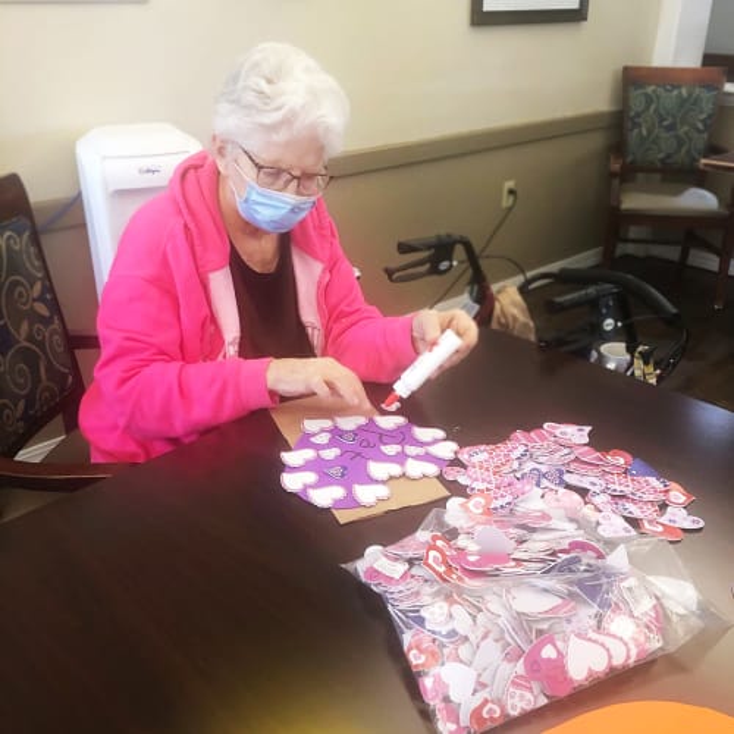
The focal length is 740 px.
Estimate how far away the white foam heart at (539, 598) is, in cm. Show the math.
Endpoints: (511, 589), (563, 604)
Physical size ~ 5.4 cm
Size in the image = sqrt((563 - 511)**2 + (604 - 589)**2) = 54 px
Distance = focal length * physical size / size in the image = 740 * 5.4 / 54 = 74.0 cm
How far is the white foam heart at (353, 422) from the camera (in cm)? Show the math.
Endpoints: (334, 422), (368, 419)
Physical size ~ 5.3 cm
Size in the image = sqrt((368 - 334)**2 + (422 - 419)**2) = 34 px
Distance = focal length * physical size / size in the image = 740 * 5.3 / 34 = 115.4 cm
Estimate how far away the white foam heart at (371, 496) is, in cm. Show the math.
Endpoints: (353, 496), (389, 494)
Physical size ~ 4.9 cm
Size in the image = sqrt((389 - 353)**2 + (496 - 494)**2) = 36 px
Distance = focal length * physical size / size in the image = 740 * 4.9 / 36 = 100.7 cm
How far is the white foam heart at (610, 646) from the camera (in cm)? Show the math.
Endpoints: (592, 631), (622, 665)
Physical size ~ 4.4 cm
Size in the image = sqrt((622 - 592)**2 + (665 - 631)**2) = 45 px
Distance = focal length * physical size / size in the image = 740 * 4.4 / 45 = 72.4 cm
